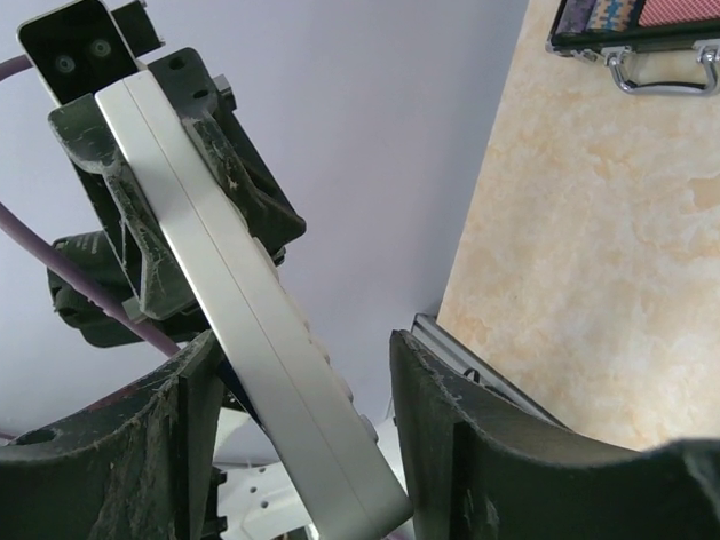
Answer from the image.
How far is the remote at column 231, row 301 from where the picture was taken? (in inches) Close to 4.6 inches.
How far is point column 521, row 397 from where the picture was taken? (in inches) Close to 22.2 inches.
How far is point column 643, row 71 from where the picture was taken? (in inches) Close to 19.0 inches.
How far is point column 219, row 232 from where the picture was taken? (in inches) Close to 4.9 inches.
